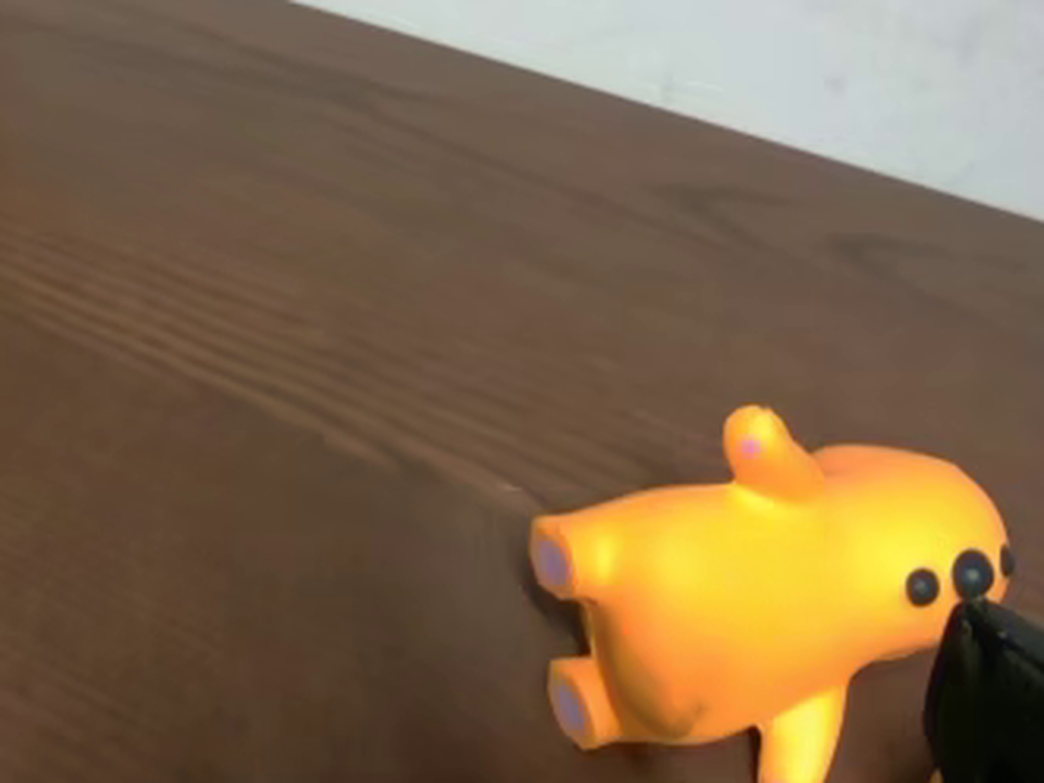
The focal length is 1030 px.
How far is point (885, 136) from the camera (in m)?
0.578
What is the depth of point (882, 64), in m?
0.558
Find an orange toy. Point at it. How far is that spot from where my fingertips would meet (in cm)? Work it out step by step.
Where the fingertips would meet: pixel (419, 658), depth: about 9.5 cm
Orange toy: pixel (768, 580), depth: about 24.5 cm
Ahead = object depth - fingertip depth = 24.5 - 9.5 = 15.0 cm
Right of the fingertips: about 8.2 cm
Down from the fingertips: about 3.4 cm
Straight-line distance = sqrt(ahead^2 + right^2 + down^2) = sqrt(15.0^2 + 8.2^2 + 3.4^2) = 17.4 cm
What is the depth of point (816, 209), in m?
0.542
